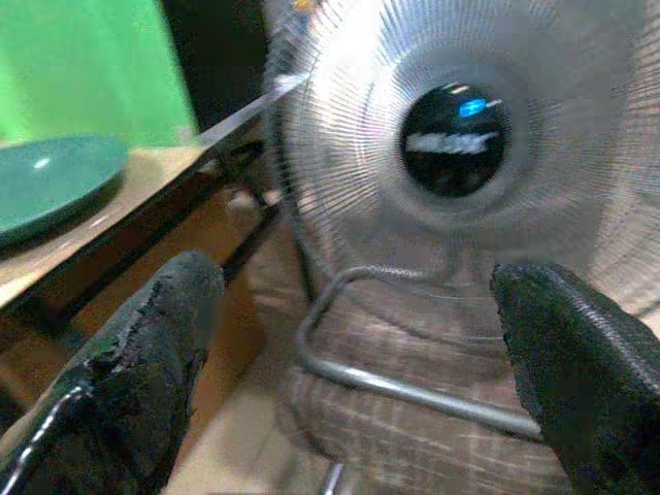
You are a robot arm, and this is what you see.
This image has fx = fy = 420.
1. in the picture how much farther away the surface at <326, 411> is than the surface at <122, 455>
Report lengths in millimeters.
394 millimetres
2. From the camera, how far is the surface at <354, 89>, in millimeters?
332 millimetres
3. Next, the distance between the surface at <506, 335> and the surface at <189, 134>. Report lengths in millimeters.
468 millimetres
